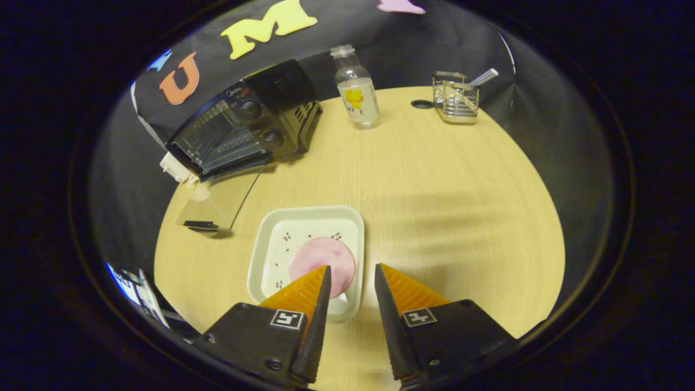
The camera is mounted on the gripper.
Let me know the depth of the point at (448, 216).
0.167 m
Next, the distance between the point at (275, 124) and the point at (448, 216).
0.279 m
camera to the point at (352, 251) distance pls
0.176 m
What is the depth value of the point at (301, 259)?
0.185 m
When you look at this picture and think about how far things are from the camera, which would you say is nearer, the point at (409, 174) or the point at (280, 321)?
The point at (280, 321)
